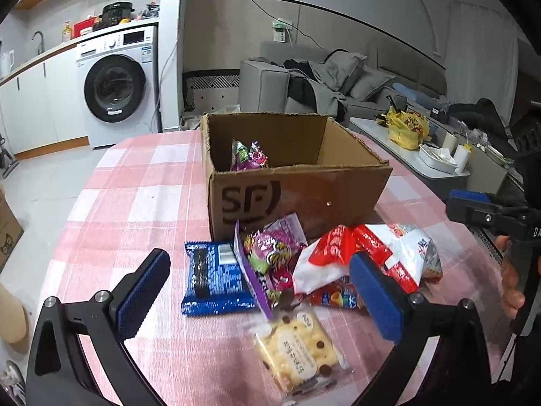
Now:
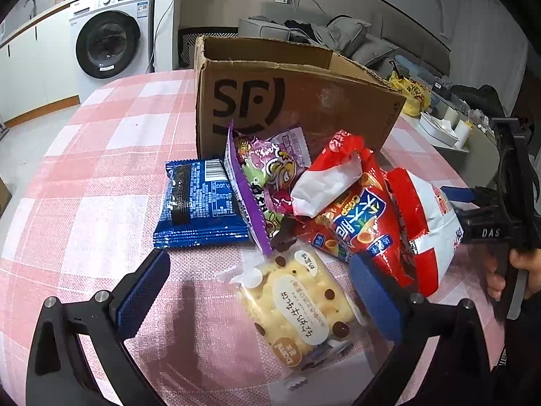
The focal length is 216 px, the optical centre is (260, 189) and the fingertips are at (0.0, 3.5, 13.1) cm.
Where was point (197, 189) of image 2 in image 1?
[213, 271]
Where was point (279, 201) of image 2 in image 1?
[278, 281]
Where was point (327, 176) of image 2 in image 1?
[323, 269]
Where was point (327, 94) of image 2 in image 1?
[318, 184]
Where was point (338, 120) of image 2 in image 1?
[329, 200]
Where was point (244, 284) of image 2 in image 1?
[258, 333]
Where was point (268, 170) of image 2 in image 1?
[268, 261]
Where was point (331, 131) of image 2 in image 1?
[324, 211]
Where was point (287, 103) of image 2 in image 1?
[283, 197]
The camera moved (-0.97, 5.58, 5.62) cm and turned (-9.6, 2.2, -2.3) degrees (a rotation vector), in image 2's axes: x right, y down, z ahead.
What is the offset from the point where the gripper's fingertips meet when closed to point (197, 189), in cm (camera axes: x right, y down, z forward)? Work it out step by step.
Same point in image 1: (213, 271)
Lens distortion: too large to triangulate
Depth by eye ≈ 20.3 cm
Right of the camera ≈ -6.1 cm
Down from the camera ≈ 0.0 cm
From the fingertips = (right, down, depth) - fingertips = (-6.1, 0.0, 20.3) - (0.0, 3.5, 13.1) = (-6.1, -3.5, 7.2) cm
Between the fingers? no
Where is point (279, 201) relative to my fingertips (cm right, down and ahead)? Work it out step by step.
Same point in image 1: (278, 281)
Lens distortion: too large to triangulate
Depth by eye ≈ 20.0 cm
Right of the camera = (x - centre x) · depth / focal length = (279 - 260) · 20.0 / 216 = 1.8 cm
Down from the camera = (y - centre y) · depth / focal length = (201 - 189) · 20.0 / 216 = 1.1 cm
From the fingertips = (right, down, depth) - fingertips = (1.8, 1.1, 20.0) - (0.0, 3.5, 13.1) = (1.8, -2.4, 6.9) cm
Between the fingers? no
